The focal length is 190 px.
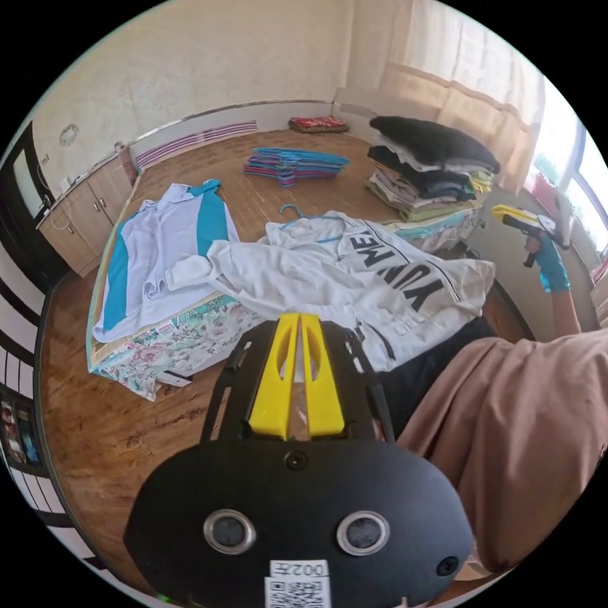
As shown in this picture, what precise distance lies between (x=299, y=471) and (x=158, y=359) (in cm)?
59.6

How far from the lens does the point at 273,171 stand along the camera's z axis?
73.9 centimetres

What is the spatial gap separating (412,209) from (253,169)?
0.738 metres

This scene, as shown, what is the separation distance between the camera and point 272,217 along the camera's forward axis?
22.54 inches

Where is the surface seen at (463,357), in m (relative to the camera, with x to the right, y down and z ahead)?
(0.267, 0.086, 0.239)

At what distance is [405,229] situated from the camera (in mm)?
604

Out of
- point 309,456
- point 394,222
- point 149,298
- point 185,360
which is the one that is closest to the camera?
point 309,456

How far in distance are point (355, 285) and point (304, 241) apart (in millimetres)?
187

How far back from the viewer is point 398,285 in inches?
14.85

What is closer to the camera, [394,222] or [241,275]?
[241,275]

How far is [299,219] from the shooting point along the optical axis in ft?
1.805

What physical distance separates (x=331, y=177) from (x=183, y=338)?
0.896 m

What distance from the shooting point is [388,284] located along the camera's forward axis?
1.285 feet

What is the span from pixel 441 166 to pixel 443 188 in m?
0.092

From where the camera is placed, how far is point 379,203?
0.677 m

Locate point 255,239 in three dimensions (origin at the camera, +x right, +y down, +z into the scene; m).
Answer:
(-0.137, -0.186, 0.514)

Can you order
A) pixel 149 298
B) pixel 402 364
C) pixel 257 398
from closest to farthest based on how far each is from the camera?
pixel 257 398 < pixel 402 364 < pixel 149 298

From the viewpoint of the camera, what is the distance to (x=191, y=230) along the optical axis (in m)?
0.542

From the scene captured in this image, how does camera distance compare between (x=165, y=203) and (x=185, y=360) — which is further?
(x=165, y=203)

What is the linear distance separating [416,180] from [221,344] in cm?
86.6

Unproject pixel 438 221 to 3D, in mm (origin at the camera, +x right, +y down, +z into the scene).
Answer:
(632, -395, 707)

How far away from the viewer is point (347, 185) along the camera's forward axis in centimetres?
74.5

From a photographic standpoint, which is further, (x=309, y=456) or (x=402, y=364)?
(x=402, y=364)
